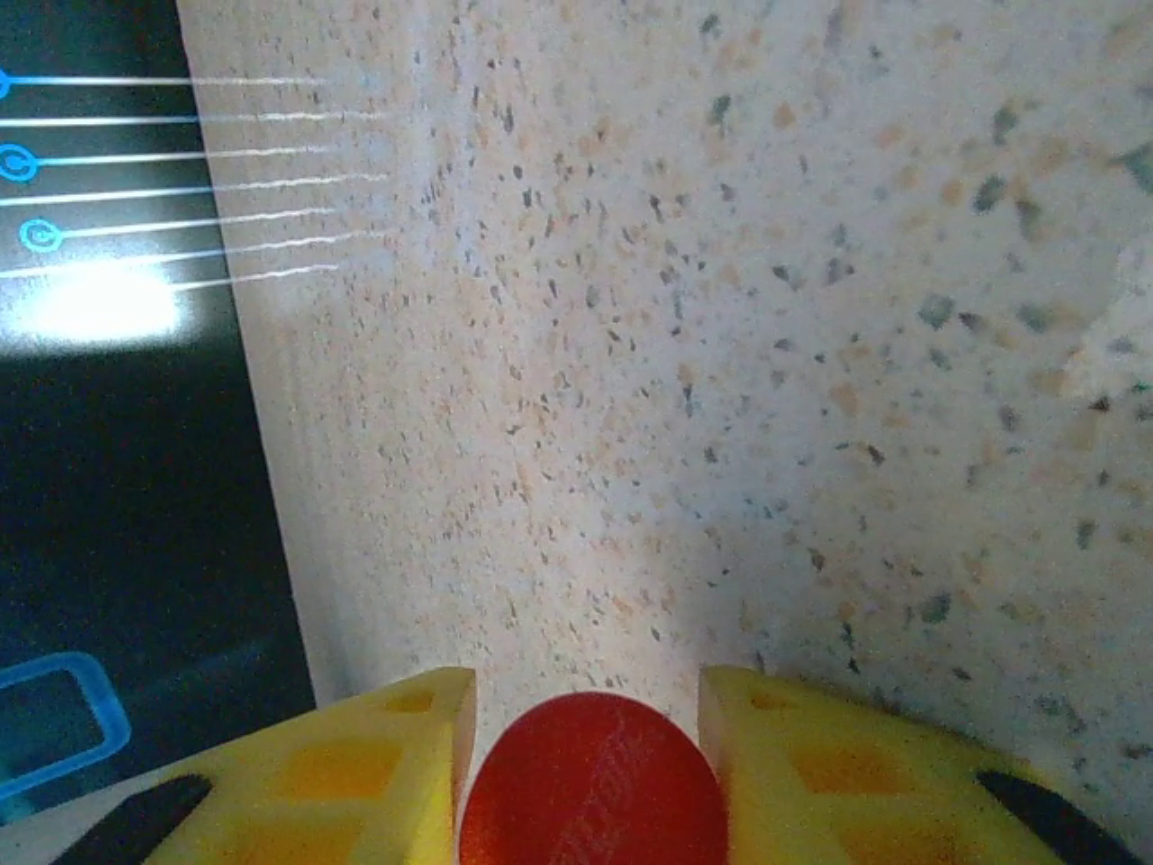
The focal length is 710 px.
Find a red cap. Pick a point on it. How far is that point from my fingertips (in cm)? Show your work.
Where the fingertips would meet: pixel (589, 701), depth: about 9.3 cm
Red cap: pixel (590, 779), depth: about 7.7 cm
Ahead = object depth - fingertip depth = 7.7 - 9.3 = -1.6 cm
Right of the fingertips: about 0.0 cm
Down from the fingertips: about 0.2 cm
Straight-line distance = sqrt(ahead^2 + right^2 + down^2) = sqrt((-1.6)^2 + 0.0^2 + 0.2^2) = 1.6 cm
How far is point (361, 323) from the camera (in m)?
0.210
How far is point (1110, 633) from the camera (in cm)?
5.5
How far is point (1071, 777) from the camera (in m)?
0.061
